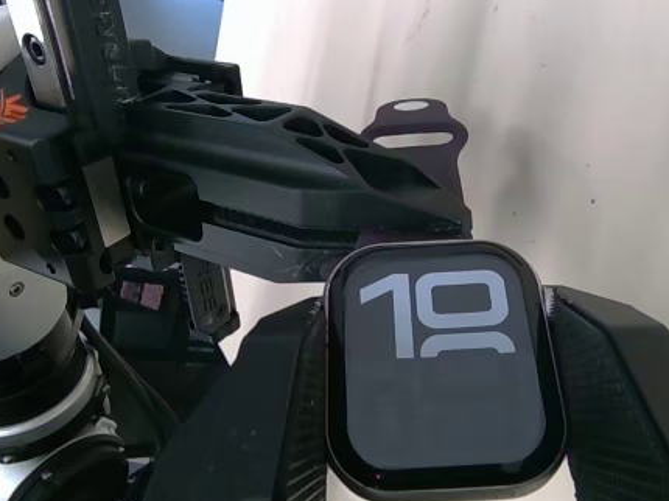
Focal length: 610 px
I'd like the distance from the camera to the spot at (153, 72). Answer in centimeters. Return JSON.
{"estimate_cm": 14.6}

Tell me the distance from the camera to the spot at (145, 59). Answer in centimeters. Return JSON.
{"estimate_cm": 14.5}

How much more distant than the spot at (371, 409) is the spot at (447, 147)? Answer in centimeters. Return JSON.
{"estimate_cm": 5.9}

